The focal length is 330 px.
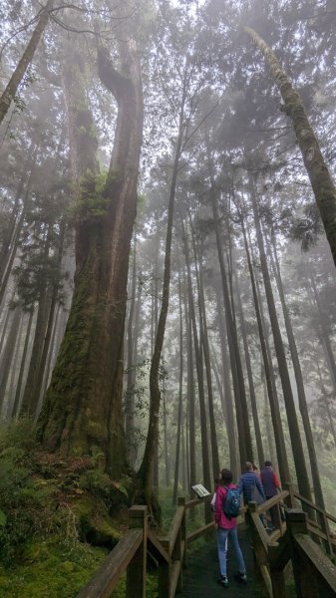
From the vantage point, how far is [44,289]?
10789 mm

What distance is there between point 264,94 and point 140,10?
693 cm

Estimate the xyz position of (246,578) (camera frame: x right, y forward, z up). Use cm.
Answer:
(122, 504, -432)

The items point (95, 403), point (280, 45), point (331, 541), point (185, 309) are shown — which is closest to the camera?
point (95, 403)

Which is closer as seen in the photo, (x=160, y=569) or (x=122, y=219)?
(x=160, y=569)

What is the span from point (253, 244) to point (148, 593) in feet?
46.8

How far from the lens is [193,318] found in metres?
13.0

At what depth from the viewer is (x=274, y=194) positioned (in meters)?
15.3

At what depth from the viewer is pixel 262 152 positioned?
41.6 ft

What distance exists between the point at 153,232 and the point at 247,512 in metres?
16.5

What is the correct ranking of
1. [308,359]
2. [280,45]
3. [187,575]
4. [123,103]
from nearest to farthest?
[187,575] < [280,45] < [123,103] < [308,359]

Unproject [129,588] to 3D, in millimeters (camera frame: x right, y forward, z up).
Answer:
(-269, 2262, -2007)

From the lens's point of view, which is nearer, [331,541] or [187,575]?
[187,575]

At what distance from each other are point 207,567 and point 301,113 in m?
7.77

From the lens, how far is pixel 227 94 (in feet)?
48.0

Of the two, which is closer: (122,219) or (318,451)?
(122,219)

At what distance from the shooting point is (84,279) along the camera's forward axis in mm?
8250

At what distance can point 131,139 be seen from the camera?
1072 cm

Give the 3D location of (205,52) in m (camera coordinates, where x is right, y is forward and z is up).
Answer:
(1.14, 9.80, 7.41)

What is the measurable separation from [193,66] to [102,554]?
11447mm

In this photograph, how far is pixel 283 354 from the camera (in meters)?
10.3

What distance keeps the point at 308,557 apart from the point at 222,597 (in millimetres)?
3043

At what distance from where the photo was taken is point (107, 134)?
15.8m
